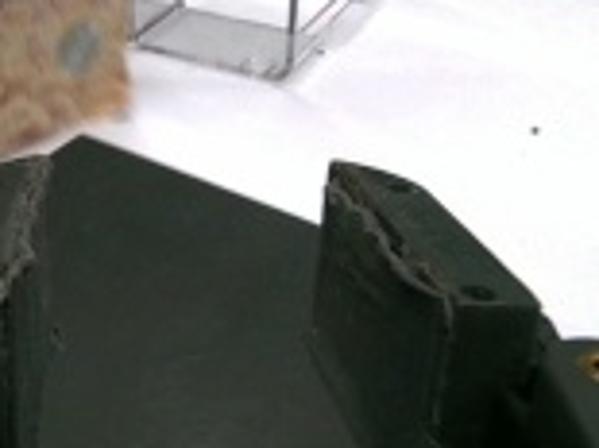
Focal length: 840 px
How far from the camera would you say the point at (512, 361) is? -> about 0.079 m
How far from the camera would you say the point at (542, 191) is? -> about 0.319 m
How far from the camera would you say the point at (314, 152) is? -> about 0.329 m
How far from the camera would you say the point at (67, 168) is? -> about 0.243 m
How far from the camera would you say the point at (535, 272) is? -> about 0.283 m
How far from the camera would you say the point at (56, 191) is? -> about 0.234 m
